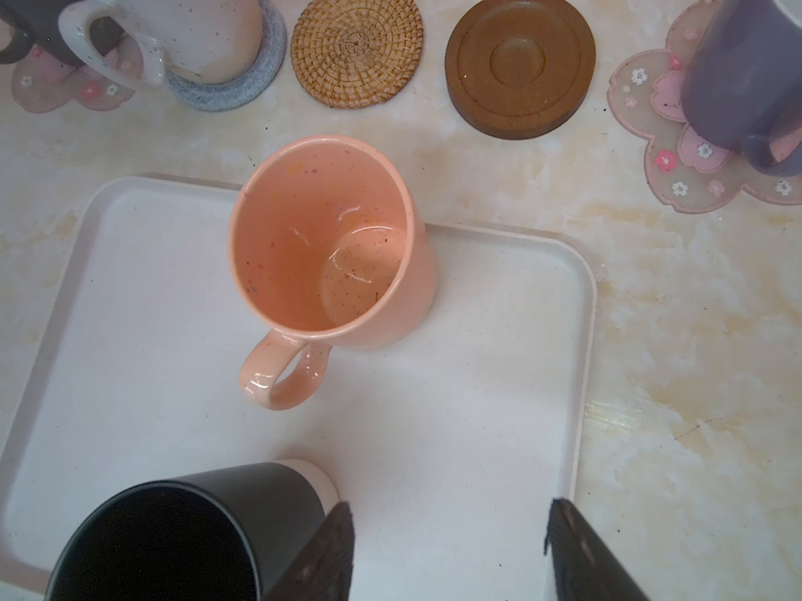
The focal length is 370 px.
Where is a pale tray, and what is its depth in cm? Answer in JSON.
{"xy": [440, 424], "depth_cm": 23.9}
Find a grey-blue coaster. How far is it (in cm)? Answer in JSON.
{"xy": [225, 96], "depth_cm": 30.0}
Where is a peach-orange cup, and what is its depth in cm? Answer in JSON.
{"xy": [334, 274], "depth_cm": 25.3}
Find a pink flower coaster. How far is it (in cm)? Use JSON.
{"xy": [698, 173], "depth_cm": 25.2}
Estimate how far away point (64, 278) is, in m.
0.278
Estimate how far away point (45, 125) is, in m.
0.315
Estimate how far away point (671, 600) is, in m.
0.212
